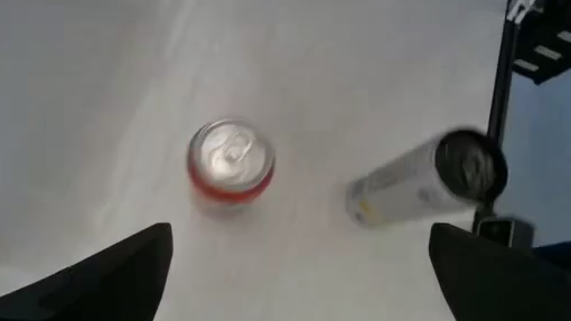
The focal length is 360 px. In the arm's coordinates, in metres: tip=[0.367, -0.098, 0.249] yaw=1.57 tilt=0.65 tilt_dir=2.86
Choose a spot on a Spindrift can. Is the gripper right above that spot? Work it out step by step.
Spindrift can: pixel (446, 177)
Going straight down, the gripper lands at: (221, 263)
Gap right in the image ≈ 0.135 m
Gap up in the image ≈ 0.052 m
Image right, in the arm's axes = (cos(yaw), sin(yaw)) = (cos(1.57), sin(1.57)) = (0.001, 1.000)
Image up, in the arm's axes = (-sin(yaw), cos(yaw)) = (-1.000, 0.001)
Move = gap right · image right + gap up · image up = 0.135 · (0.001, 1.000) + 0.052 · (-1.000, 0.001) = (-0.052, 0.135) m
New position = tip + move = (0.367, -0.098) + (-0.052, 0.135) = (0.315, 0.037) m
Distance to move = √((-0.052)² + 0.135²) = 0.145 m
Lined up (within 0.02 m)? 0.145 ≥ 0.02, so no
